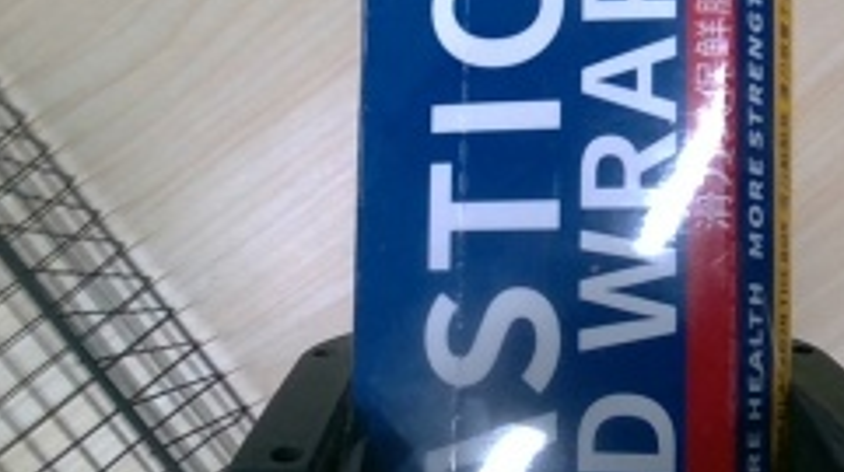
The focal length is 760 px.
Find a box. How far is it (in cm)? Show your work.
Position in the image: (579, 113)
Edge pixels: (355, 339), (786, 339)
Apparent span = 786 - 355 = 431 px
Actual span ≈ 4.5 cm
Distance from the camera = focal length × actual span / apparent span = 760 × 4.5 / 431 = 7.9 cm
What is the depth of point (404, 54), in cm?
8.1
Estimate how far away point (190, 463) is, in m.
0.253
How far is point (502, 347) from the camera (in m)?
0.079
